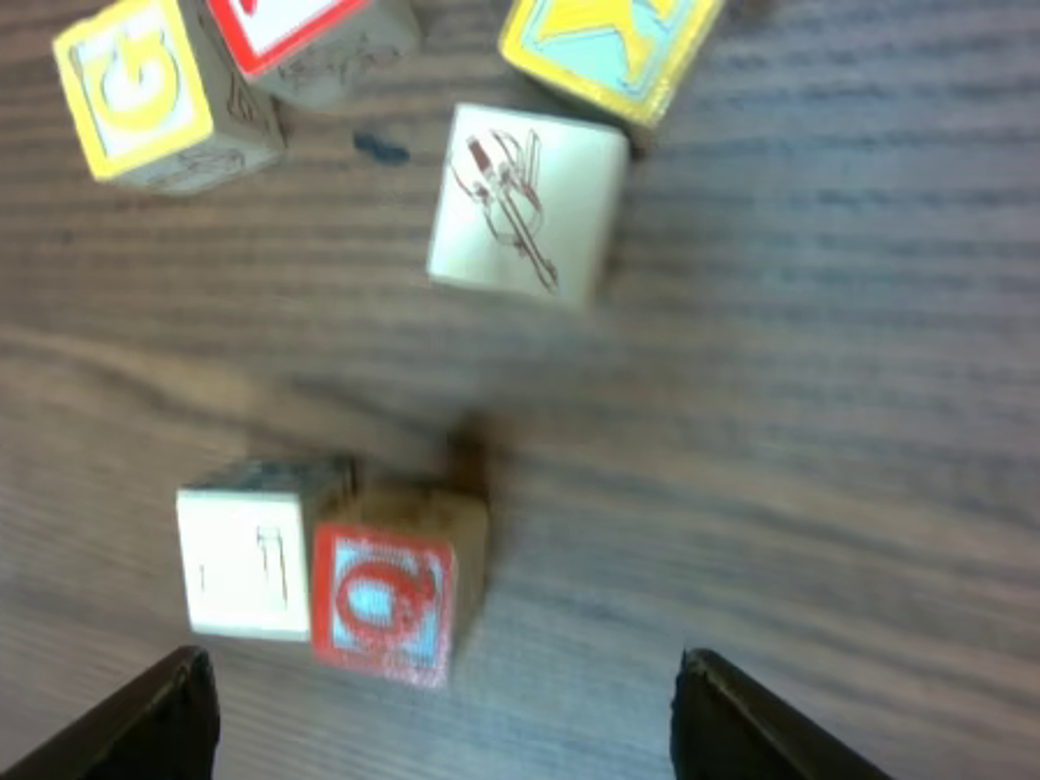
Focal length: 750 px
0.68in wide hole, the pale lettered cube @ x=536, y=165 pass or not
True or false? false
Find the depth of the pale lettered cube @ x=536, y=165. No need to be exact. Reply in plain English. The estimated depth of the pale lettered cube @ x=536, y=165 from the camera is 13cm.
